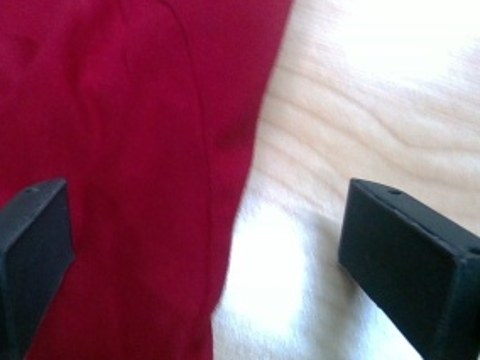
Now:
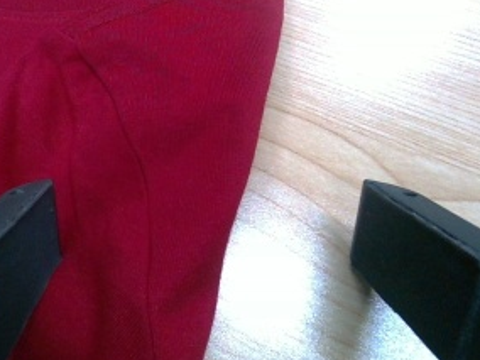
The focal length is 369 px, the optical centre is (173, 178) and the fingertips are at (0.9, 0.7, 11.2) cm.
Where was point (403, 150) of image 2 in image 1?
[400, 106]
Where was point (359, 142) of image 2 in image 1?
[358, 99]
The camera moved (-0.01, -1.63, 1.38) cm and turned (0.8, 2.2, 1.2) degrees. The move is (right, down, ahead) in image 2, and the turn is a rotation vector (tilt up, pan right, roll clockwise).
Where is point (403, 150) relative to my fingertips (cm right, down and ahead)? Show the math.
Same point in image 1: (400, 106)
Lens distortion: small
Without the rotation = (400, 106) rotated by (-0.8, -2.2, -1.2) degrees = (379, 108)
Parallax in y = 108 − 150 = -42 px
Pixels from centre = 108 − 178 = -70 px
Depth = (focal length × move down − pixels from centre × move ahead) / parallax = (369 × (-1.63) − (-70) × 1.38) / (-42) = (-601.47 − (-96.6)) / (-42) = -504.87 / (-42) = 12.0 cm
Right of the camera = (x − centre x) × depth / focal length = (403 − 173) × 12.0 / 369 = 7.5 cm
Down from the camera = (y − centre y) × depth / focal length = (150 − 178) × 12.0 / 369 = -0.9 cm
From the fingertips = (right, down, depth) − fingertips = (7.5, -0.9, 12.0) − (0.9, 0.7, 11.2) = (6.6, -1.6, 0.8) cm
Between the fingers? no
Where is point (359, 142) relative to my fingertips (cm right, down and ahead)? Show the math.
Same point in image 1: (358, 99)
Lens distortion: small
Without the rotation = (358, 99) rotated by (-0.8, -2.2, -1.2) degrees = (338, 102)
Parallax in y = 102 − 142 = -40 px
Pixels from centre = 102 − 178 = -76 px
Depth = (focal length × move down − pixels from centre × move ahead) / parallax = (369 × (-1.63) − (-76) × 1.38) / (-40) = (-601.47 − (-104.88)) / (-40) = -496.59 / (-40) = 12.4 cm
Right of the camera = (x − centre x) × depth / focal length = (359 − 173) × 12.4 / 369 = 6.3 cm
Down from the camera = (y − centre y) × depth / focal length = (142 − 178) × 12.4 / 369 = -1.2 cm
From the fingertips = (right, down, depth) − fingertips = (6.3, -1.2, 12.4) − (0.9, 0.7, 11.2) = (5.4, -1.9, 1.2) cm
Between the fingers? no
